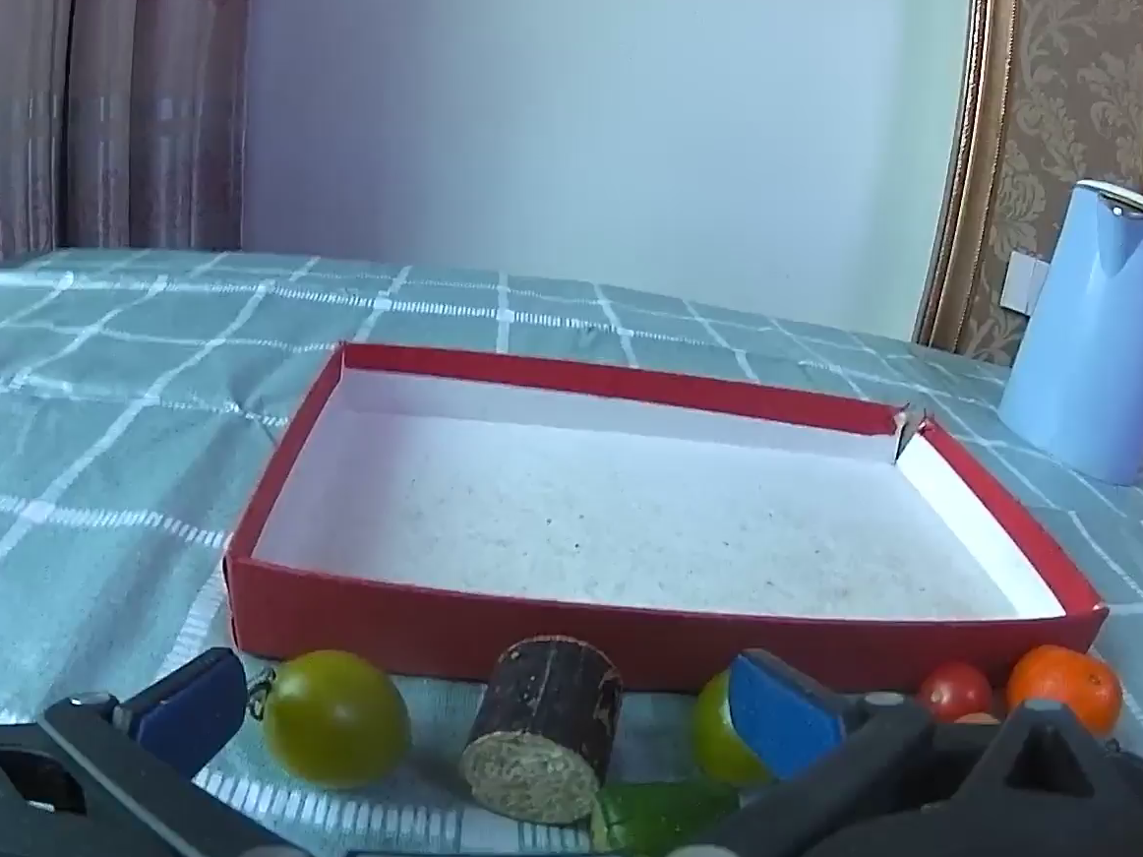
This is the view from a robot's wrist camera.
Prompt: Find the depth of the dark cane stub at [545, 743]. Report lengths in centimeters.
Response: It's 15.1 cm away.

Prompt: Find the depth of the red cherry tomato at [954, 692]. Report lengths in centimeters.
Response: It's 18.9 cm away.

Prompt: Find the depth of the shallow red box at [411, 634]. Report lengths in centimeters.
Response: It's 19.3 cm away.

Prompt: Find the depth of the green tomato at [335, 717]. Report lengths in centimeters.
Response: It's 15.0 cm away.

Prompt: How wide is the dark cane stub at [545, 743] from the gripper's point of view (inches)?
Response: 1.3 in or so.

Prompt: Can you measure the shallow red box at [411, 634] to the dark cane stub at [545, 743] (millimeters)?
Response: About 55 mm, straight-line.

